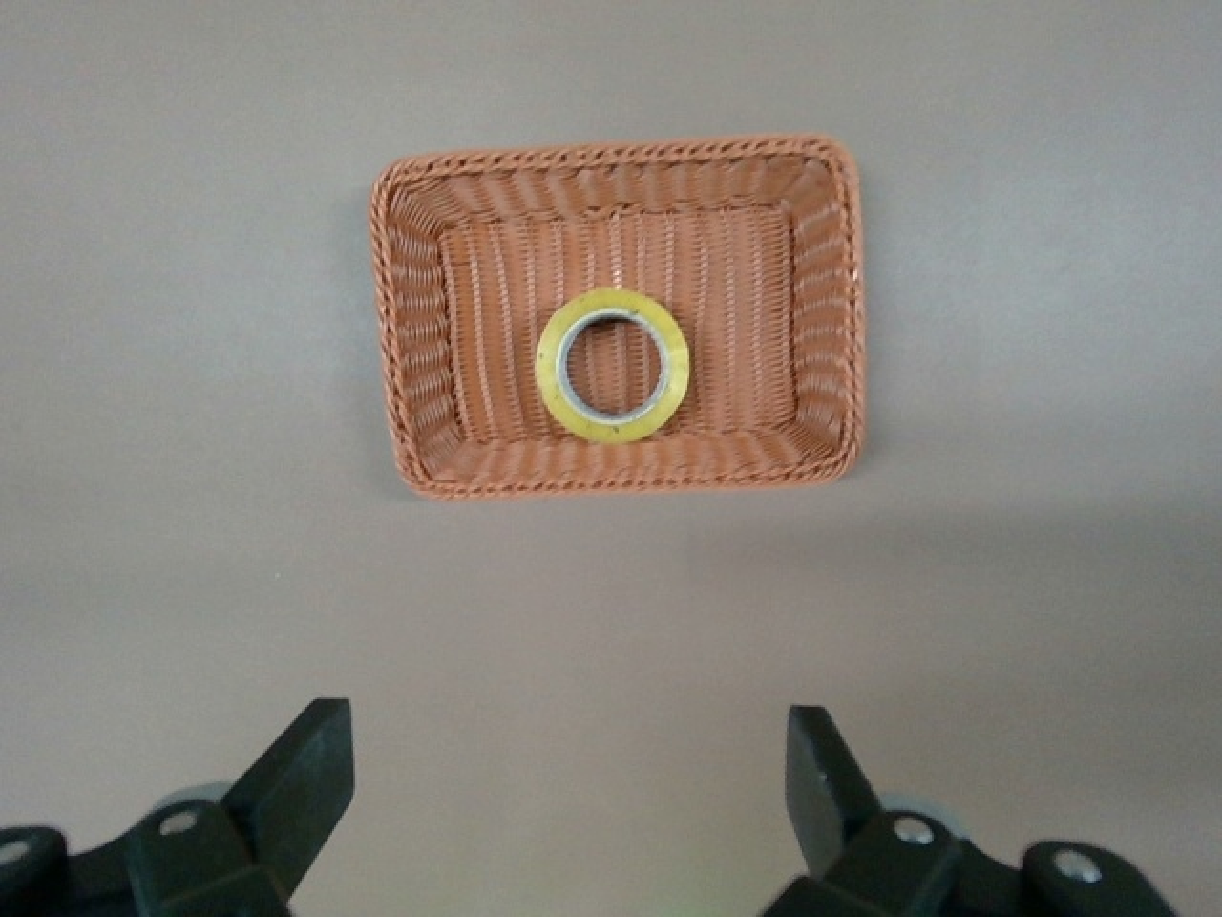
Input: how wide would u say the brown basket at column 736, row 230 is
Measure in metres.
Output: 0.246 metres
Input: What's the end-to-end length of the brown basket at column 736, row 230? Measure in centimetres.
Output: 34.5 centimetres
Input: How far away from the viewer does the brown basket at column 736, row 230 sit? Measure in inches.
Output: 22.7 inches
